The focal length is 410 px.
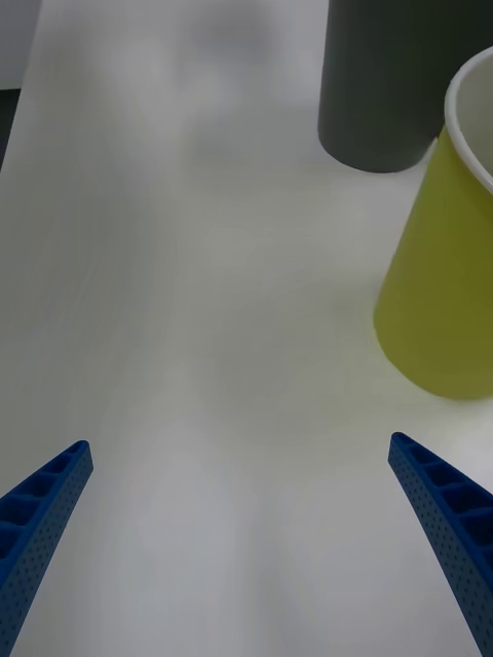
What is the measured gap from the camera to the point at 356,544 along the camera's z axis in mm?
328

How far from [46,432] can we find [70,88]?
0.527 meters

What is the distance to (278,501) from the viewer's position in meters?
0.343

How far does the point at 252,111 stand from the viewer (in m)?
0.610

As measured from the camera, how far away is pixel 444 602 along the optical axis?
1.017 ft

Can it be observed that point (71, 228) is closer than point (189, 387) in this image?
No

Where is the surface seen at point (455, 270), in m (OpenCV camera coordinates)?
(0.143, -0.041, 0.269)

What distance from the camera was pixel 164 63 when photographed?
2.147 ft

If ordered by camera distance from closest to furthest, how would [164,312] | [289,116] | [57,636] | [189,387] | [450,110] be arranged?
[450,110] → [57,636] → [189,387] → [164,312] → [289,116]

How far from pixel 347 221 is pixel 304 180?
8.8cm

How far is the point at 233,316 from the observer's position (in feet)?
1.412

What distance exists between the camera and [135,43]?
676mm

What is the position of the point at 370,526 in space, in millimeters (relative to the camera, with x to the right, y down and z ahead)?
(107, 162, 334)

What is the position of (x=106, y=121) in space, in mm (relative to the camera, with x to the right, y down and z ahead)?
(-195, -301, 572)

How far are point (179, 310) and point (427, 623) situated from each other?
0.345 m

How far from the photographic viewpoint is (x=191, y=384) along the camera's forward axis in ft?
1.284

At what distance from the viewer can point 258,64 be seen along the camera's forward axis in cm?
67.4

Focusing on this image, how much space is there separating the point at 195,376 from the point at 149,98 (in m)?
0.460

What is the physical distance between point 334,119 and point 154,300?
0.335 m

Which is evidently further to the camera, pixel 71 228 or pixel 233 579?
pixel 71 228

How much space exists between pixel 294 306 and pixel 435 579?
0.274 meters

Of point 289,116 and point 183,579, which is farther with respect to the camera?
point 289,116

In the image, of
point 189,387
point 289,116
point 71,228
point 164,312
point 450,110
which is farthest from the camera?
point 289,116
